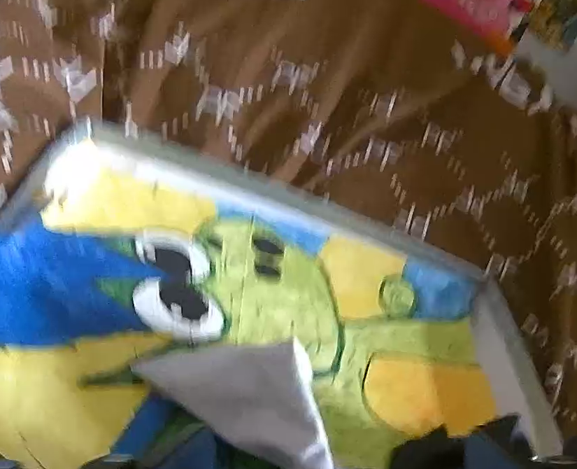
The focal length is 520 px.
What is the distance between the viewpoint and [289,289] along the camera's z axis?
0.346m

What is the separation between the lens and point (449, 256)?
413mm

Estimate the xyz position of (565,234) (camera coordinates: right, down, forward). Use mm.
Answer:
(259, -7, 445)

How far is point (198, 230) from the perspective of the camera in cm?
35.1

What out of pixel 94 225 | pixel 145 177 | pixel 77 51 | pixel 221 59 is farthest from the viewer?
pixel 221 59

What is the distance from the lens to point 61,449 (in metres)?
0.193

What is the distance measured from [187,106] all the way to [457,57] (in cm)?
31.0

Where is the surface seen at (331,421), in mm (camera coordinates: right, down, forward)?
(23, 102, 274)

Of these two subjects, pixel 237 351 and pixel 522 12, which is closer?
pixel 237 351

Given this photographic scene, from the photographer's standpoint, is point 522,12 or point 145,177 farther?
point 522,12

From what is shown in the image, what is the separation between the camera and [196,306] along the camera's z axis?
300 mm

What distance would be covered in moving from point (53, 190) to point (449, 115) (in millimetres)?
382

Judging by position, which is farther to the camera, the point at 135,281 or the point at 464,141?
the point at 464,141

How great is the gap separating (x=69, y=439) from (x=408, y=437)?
0.626 feet

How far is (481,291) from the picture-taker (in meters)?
0.414

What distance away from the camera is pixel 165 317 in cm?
28.4

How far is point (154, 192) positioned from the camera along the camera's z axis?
14.07 inches

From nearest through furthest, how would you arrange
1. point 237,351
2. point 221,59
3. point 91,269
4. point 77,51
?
point 237,351 < point 91,269 < point 77,51 < point 221,59

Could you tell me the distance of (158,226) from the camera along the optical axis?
337 mm

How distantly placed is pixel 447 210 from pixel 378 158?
7.9 centimetres

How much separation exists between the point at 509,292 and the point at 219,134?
28.1 centimetres

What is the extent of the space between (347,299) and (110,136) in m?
0.202

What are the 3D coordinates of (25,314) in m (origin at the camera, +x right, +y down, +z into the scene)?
(-0.131, 0.035, 0.234)
